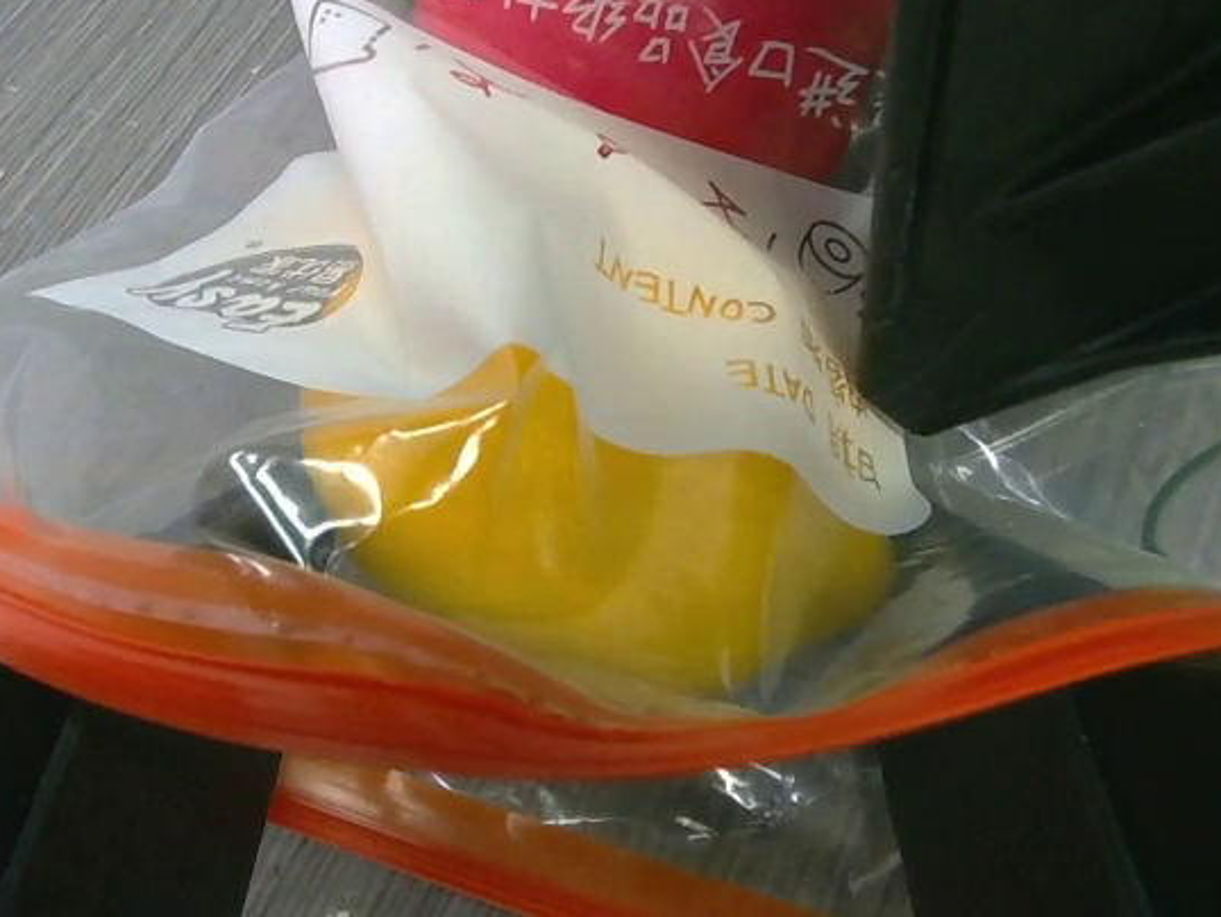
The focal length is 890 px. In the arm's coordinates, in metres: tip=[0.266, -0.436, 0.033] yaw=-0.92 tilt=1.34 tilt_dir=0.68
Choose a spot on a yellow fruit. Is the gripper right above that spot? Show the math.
Yellow fruit: at (672, 570)
Where the gripper would land: (581, 477)
Error right in the image ≈ 0.016 m
Error up in the image ≈ -0.030 m
Image right, in the arm's axes = (cos(yaw), sin(yaw)) = (cos(-0.92), sin(-0.92)) = (0.606, -0.796)
Image up, in the arm's axes = (-sin(yaw), cos(yaw)) = (0.796, 0.606)
Move = error right × image right + error up × image up = 0.016 × (0.606, -0.796) + (-0.030) × (0.796, 0.606) = (-0.014, -0.031) m
Goal = tip + move = (0.266, -0.436) + (-0.014, -0.031) = (0.252, -0.467) m
Distance to move = √((-0.014)² + (-0.031)²) = 0.034 m
Lined up (within 0.02 m)? 0.034 ≥ 0.02, so no
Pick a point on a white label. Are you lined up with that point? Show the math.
White label: at (677, 275)
Where the gripper would land: (581, 477)
Error right in the image ≈ 0.018 m
Error up in the image ≈ 0.002 m
Image right, in the arm's axes = (cos(yaw), sin(yaw)) = (cos(-0.92), sin(-0.92)) = (0.606, -0.796)
Image up, in the arm's axes = (-sin(yaw), cos(yaw)) = (0.796, 0.606)
Move = error right × image right + error up × image up = 0.018 × (0.606, -0.796) + 0.002 × (0.796, 0.606) = (0.012, -0.013) m
Goal = tip + move = (0.266, -0.436) + (0.012, -0.013) = (0.278, -0.449) m
Distance to move = √(0.012² + (-0.013)²) = 0.018 m
Lined up (within 0.02 m)? 0.018 < 0.02, so yes
